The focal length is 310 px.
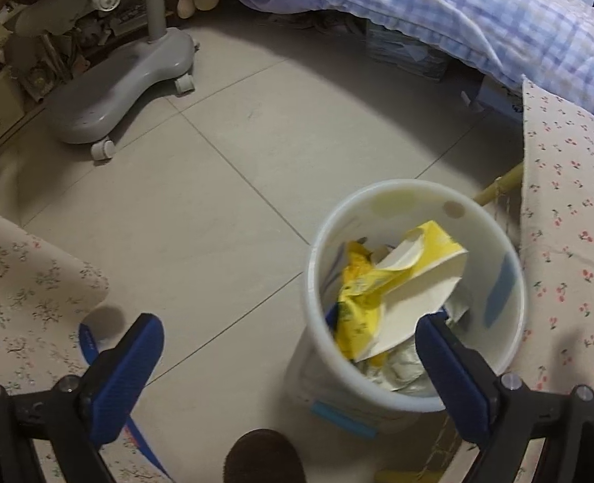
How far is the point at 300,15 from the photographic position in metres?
0.973

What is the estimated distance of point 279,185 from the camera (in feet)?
2.090

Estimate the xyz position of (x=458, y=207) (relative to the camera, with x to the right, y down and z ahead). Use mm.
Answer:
(143, -29, 248)

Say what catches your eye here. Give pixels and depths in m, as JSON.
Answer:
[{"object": "checked duvet", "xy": [427, 0], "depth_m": 0.445}, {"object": "white trash bin", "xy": [493, 227], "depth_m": 0.229}]

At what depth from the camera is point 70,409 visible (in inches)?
2.10

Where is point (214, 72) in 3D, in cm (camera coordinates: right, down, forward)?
(-26.6, -54.2, 87.1)

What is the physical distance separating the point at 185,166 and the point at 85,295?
0.395 m

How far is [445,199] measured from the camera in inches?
9.85

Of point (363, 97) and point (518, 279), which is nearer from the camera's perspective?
point (518, 279)

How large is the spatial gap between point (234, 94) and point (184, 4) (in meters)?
0.711

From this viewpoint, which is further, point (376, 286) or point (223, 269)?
point (223, 269)

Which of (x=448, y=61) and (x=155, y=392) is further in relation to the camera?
(x=448, y=61)

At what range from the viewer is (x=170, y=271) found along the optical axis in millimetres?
552

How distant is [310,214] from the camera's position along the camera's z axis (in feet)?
1.972

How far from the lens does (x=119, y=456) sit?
0.289 meters

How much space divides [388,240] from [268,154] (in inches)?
17.37

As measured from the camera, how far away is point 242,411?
0.435 m

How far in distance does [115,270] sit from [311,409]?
1.539 ft
